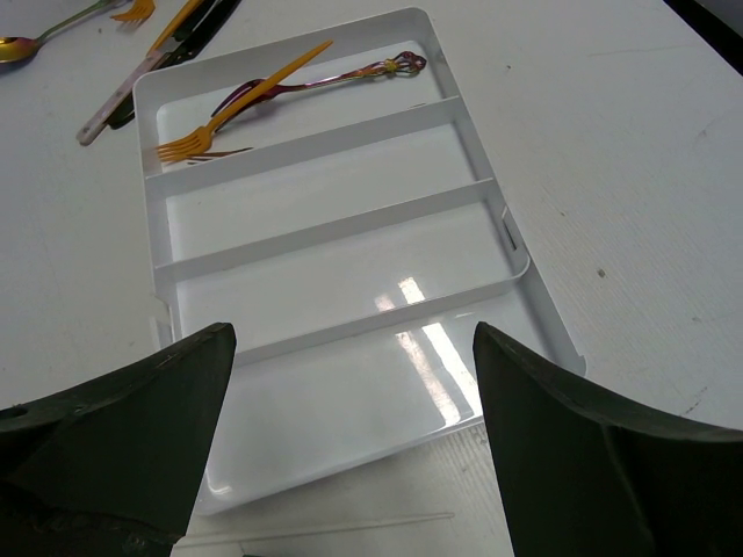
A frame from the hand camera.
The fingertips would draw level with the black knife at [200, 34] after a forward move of 391 mm.
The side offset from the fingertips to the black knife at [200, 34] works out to 166 mm left.
